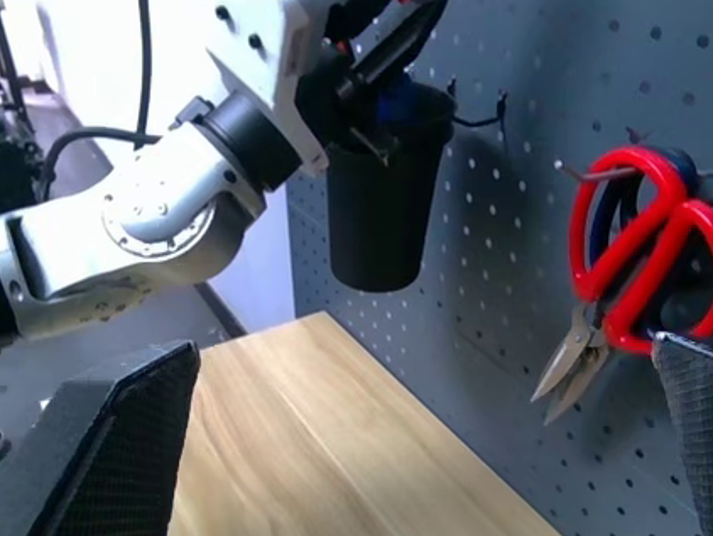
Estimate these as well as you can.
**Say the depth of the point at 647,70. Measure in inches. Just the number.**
12.4

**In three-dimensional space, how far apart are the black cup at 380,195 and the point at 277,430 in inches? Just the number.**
10.3

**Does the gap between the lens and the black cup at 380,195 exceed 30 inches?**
No

